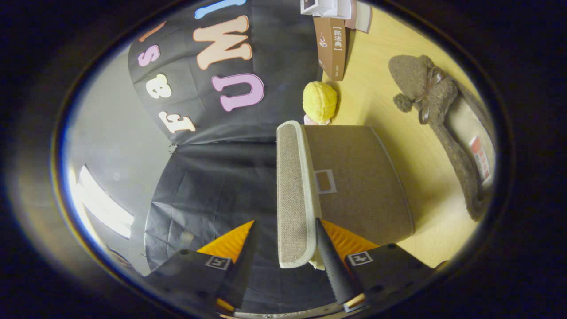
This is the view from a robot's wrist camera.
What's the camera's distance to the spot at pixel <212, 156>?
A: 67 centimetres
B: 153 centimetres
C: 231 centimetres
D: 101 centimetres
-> D
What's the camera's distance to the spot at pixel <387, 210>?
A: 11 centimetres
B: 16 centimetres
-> B
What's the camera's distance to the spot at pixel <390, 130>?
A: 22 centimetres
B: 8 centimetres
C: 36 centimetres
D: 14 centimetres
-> A
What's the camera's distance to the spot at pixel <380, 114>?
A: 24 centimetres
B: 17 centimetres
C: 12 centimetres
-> A
